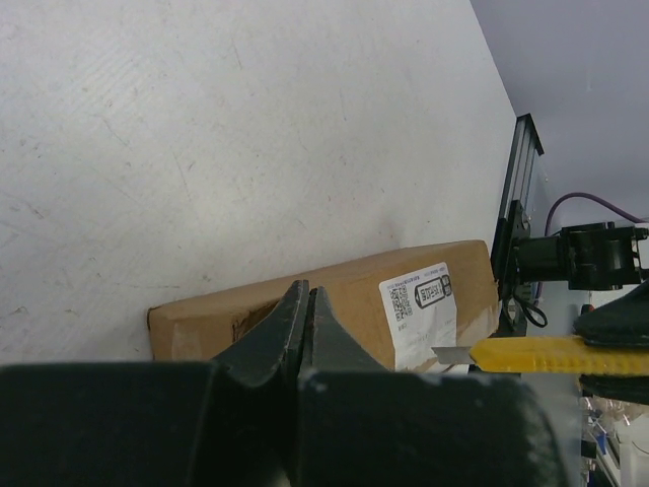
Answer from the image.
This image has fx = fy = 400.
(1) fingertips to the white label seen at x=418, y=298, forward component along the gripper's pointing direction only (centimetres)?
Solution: Looks like 3.4 centimetres.
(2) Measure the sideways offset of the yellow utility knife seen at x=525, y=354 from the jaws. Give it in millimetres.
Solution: Around 94 millimetres right.
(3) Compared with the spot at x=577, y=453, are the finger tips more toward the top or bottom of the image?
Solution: The finger tips are nearer the top of the image than the spot at x=577, y=453.
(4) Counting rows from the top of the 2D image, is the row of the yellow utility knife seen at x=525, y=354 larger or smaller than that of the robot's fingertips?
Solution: The row number is larger for the yellow utility knife seen at x=525, y=354.
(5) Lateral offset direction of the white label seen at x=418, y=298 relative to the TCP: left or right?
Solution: From what I can see, right.
